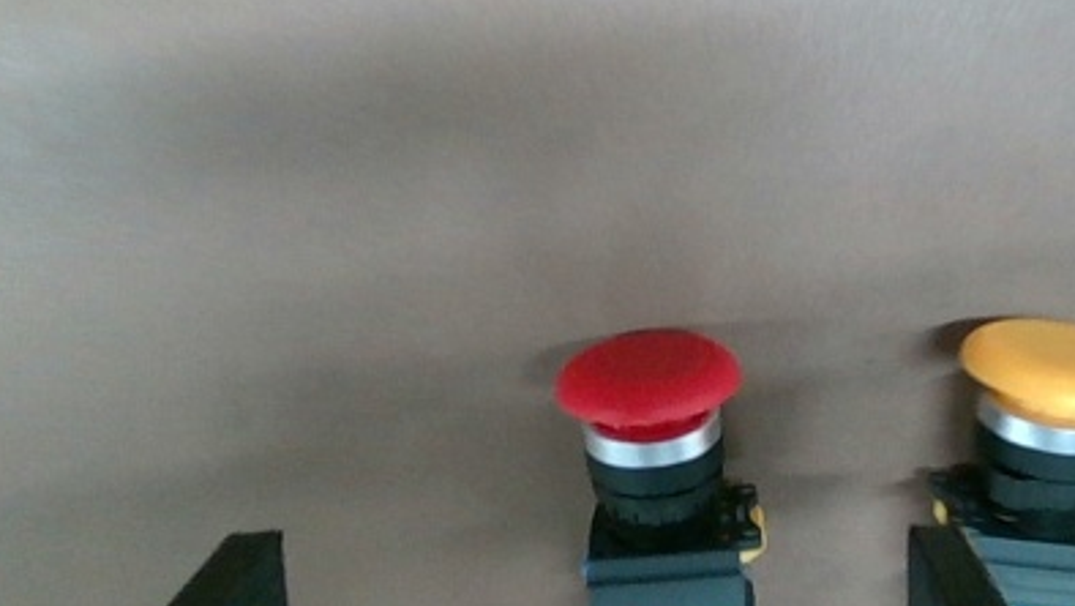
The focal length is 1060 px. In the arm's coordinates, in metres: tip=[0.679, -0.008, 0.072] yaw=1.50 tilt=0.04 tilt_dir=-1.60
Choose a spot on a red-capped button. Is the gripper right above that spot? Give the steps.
Red-capped button: at (634, 383)
Where the gripper would land: (620, 435)
Gap right in the image ≈ 0.002 m
Gap up in the image ≈ 0.009 m
Image right, in the arm's axes = (cos(yaw), sin(yaw)) = (cos(1.50), sin(1.50)) = (0.071, 0.997)
Image up, in the arm's axes = (-sin(yaw), cos(yaw)) = (-0.997, 0.071)
Move = gap right × image right + gap up × image up = 0.002 × (0.071, 0.997) + 0.009 × (-0.997, 0.071) = (-0.009, 0.003) m
Goal = tip + move = (0.679, -0.008) + (-0.009, 0.003) = (0.670, -0.005) m
Length of the move = √((-0.009)² + 0.003²) = 0.009 m
Lined up (within 0.02 m)? 0.009 < 0.02, so yes
